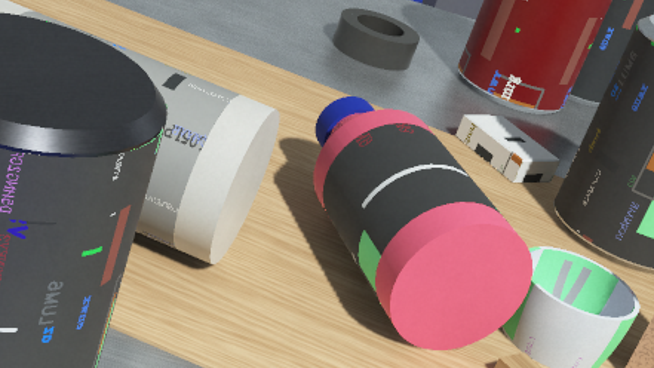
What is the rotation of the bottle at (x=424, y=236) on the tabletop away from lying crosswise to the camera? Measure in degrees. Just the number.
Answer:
70
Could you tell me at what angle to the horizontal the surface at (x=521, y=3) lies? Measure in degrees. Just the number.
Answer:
90
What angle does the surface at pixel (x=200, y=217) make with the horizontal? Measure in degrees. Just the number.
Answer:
86
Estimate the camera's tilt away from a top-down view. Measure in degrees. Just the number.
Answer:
65
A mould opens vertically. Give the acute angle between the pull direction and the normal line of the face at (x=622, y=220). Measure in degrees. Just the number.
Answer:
90
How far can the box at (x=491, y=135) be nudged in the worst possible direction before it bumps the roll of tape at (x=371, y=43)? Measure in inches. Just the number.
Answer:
3.4
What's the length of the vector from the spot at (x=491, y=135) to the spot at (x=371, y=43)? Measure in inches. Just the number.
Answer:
4.7
